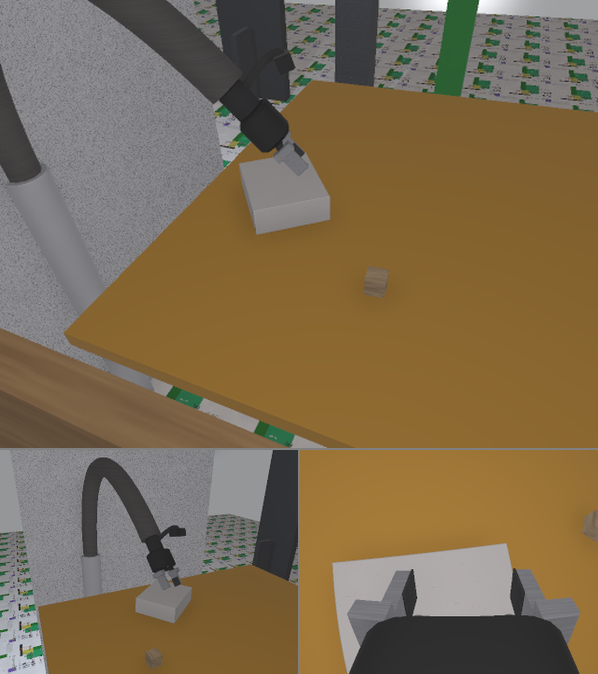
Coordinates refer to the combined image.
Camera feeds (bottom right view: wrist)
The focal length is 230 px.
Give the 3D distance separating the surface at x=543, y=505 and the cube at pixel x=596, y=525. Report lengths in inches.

3.0 inches

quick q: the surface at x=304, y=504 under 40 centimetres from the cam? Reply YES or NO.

YES

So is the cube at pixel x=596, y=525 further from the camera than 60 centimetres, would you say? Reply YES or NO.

NO

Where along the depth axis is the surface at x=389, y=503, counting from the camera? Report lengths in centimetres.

23.3 centimetres

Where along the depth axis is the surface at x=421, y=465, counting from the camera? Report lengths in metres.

0.248 metres

